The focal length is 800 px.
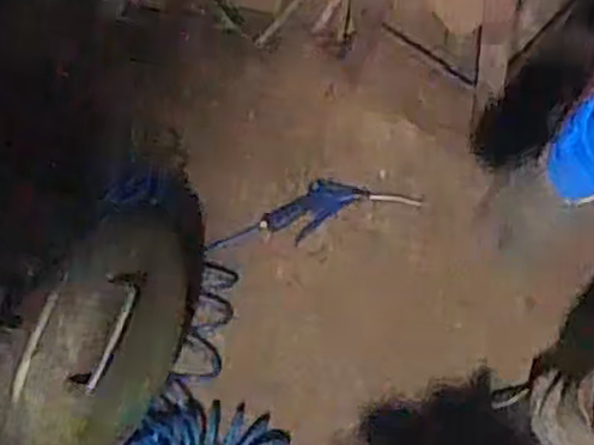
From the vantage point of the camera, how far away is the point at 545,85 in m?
1.248

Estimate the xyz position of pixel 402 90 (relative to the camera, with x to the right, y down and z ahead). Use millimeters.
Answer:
(191, -239, 1424)

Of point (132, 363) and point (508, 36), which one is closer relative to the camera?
point (132, 363)

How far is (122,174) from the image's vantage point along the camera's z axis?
3.670 ft

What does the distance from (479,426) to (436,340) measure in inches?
6.62

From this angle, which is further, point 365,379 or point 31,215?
point 365,379

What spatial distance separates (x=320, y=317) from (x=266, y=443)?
22.7cm

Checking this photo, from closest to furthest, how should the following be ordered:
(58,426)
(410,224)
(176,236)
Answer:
(58,426) → (176,236) → (410,224)

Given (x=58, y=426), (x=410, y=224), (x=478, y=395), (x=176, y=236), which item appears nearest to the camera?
(x=58, y=426)

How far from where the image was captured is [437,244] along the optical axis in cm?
137.0

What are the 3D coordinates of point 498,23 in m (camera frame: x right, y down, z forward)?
(0.313, -0.309, 1.212)

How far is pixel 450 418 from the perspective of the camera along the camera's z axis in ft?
4.114

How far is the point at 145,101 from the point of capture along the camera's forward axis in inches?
55.44

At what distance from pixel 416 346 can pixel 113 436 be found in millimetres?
583

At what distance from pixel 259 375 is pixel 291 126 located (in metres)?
0.449

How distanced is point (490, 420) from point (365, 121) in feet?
1.869

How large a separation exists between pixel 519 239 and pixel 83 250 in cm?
72.3

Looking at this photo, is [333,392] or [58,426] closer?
[58,426]

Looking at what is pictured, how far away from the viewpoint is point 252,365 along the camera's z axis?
4.362 feet

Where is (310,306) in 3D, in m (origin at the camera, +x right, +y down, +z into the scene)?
(0.024, 0.144, 1.363)

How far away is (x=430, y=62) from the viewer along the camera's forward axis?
138.7 centimetres

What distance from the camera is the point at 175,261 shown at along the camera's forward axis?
1.083 metres

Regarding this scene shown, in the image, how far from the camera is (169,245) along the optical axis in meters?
1.099
